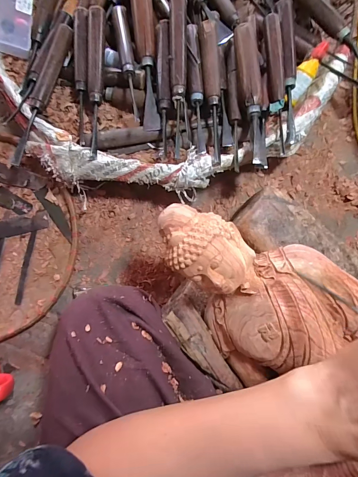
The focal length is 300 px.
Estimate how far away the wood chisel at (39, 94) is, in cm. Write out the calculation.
Endpoints: (68, 26), (14, 165)
Actual size ≈ 18.8 cm
Size in the image = √((68 − 14)² + (165 − 26)²) = 149 px
Distance from the camera = focal length × actual size ÷ size in the image = 300 × 18.8 ÷ 149 = 37.9 cm
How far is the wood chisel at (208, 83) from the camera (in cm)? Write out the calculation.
Endpoints: (206, 19), (220, 164)
Actual size ≈ 17.9 cm
Size in the image = √((220 − 206)² + (164 − 19)²) = 146 px
Distance from the camera = focal length × actual size ÷ size in the image = 300 × 17.9 ÷ 146 = 36.8 cm
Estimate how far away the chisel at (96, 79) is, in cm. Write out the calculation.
Endpoints: (97, 2), (94, 160)
Actual size ≈ 19.3 cm
Size in the image = √((97 − 94)² + (160 − 2)²) = 158 px
Distance from the camera = focal length × actual size ÷ size in the image = 300 × 19.3 ÷ 158 = 36.6 cm
